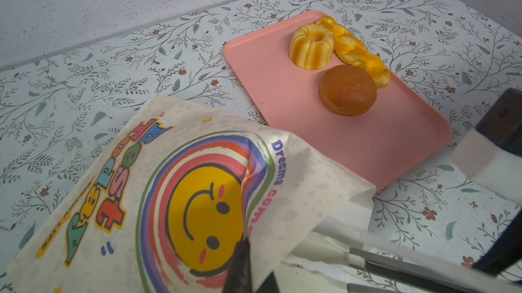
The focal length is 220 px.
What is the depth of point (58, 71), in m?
0.452
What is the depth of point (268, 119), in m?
0.384
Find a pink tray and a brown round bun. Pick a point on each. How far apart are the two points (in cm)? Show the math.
Pink tray: pixel (380, 142), depth ~ 36.1 cm
Brown round bun: pixel (348, 89), depth ~ 36.3 cm
Offset in the image plane ~ 10.0 cm
Depth offset = 36.3 - 36.1 = 0.2 cm
Total distance = sqrt(offset in the image plane**2 + depth offset**2) = sqrt(10.0**2 + 0.2**2) = 10.0 cm
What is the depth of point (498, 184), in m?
0.108
